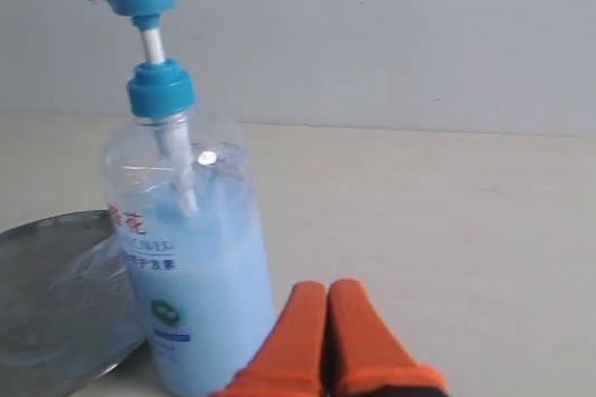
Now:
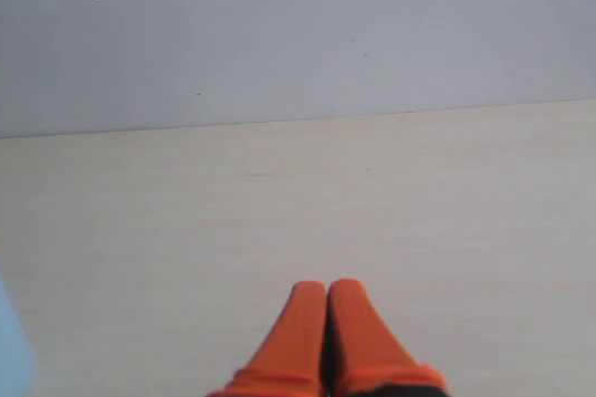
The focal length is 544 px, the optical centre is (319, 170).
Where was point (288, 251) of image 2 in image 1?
[523, 283]
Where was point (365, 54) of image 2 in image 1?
out of view
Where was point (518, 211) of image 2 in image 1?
out of view
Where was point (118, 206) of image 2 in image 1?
[353, 203]
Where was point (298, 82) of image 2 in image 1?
[545, 98]
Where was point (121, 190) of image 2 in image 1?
[356, 188]
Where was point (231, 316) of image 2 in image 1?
[461, 340]
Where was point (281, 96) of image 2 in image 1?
[523, 111]
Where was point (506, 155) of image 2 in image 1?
out of view
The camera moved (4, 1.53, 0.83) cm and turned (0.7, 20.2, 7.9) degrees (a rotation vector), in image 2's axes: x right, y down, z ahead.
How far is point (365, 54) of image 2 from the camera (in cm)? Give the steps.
Match in image 1: out of view, so can't triangulate
Depth by eye ≈ 66.7 cm
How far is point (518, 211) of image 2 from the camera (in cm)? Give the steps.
Match in image 1: out of view, so can't triangulate
Depth by eye ≈ 50.1 cm
